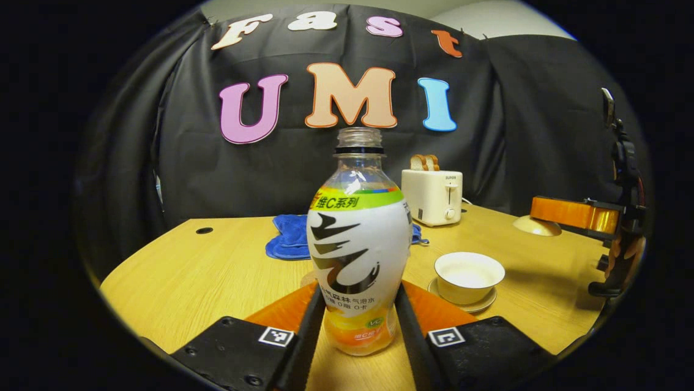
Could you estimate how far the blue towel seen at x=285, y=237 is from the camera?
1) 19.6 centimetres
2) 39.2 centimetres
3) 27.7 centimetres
2)
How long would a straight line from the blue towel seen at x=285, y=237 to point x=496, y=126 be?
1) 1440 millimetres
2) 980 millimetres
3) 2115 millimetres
2)
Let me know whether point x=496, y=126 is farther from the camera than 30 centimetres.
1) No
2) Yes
2)
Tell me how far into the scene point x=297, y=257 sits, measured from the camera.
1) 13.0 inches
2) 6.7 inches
1)
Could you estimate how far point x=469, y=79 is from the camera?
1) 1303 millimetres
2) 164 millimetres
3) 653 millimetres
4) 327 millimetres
3)
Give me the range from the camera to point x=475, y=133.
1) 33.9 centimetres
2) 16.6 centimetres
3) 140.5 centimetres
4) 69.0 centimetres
4)
